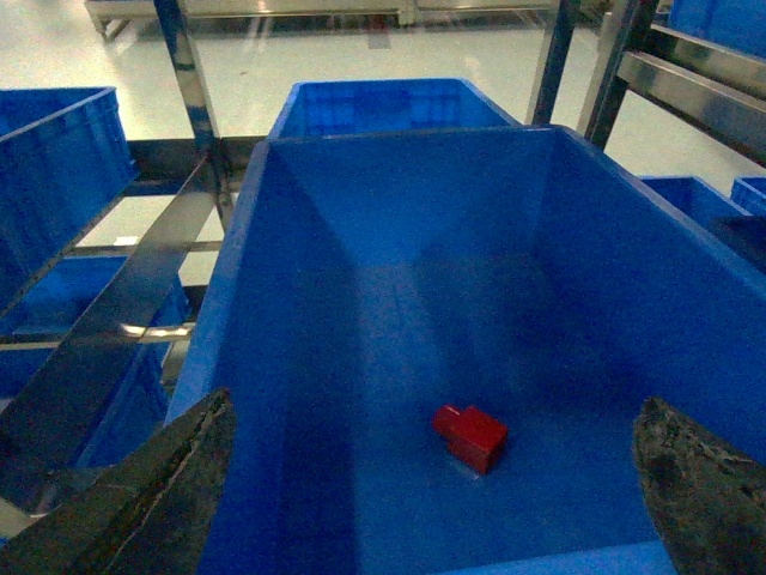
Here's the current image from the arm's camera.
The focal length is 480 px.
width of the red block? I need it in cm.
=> Looks like 5.9 cm.
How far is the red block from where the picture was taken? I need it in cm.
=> I'd say 37.5 cm.
